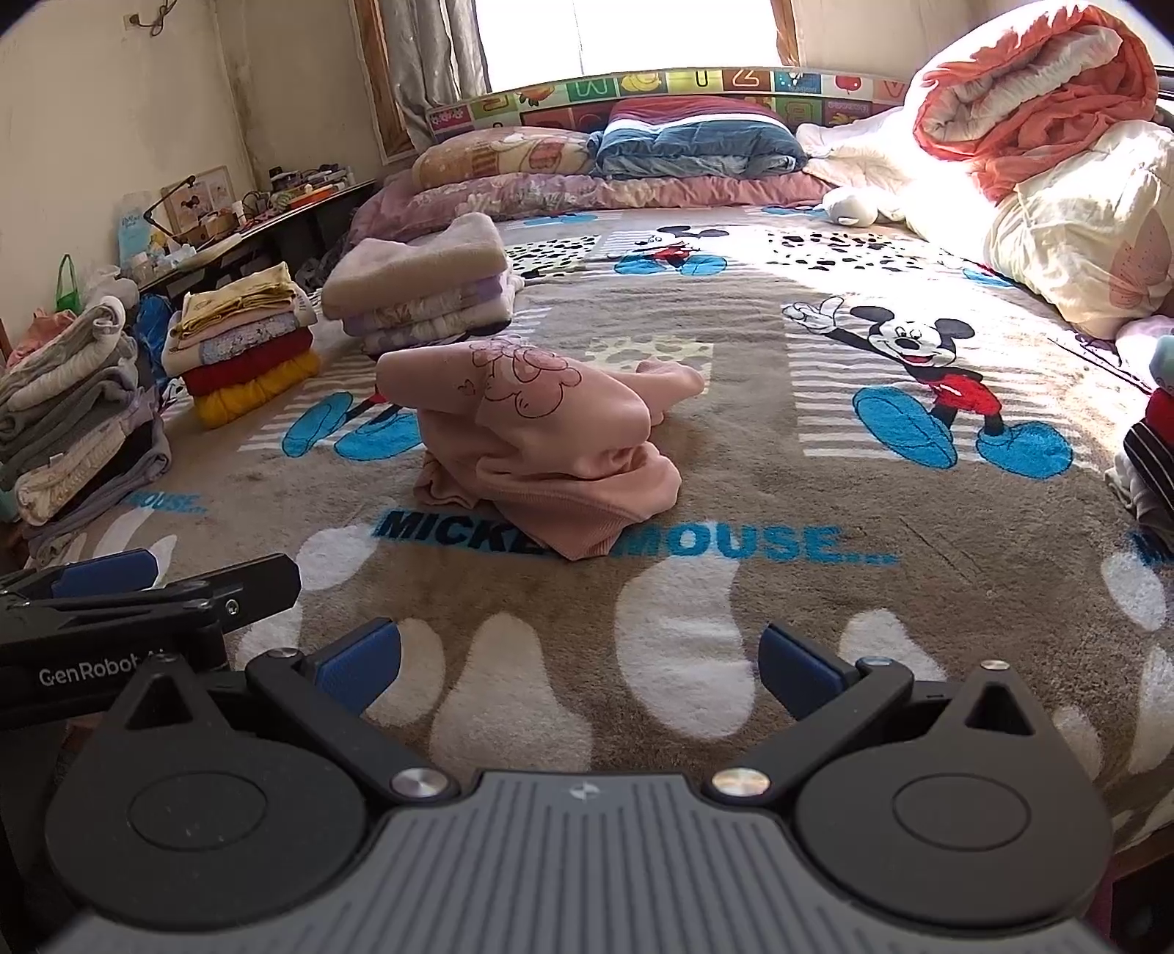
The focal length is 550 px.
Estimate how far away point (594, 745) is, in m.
0.25
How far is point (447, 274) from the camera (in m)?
0.62
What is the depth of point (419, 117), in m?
1.56
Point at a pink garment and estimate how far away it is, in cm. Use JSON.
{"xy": [536, 432], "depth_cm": 33.5}
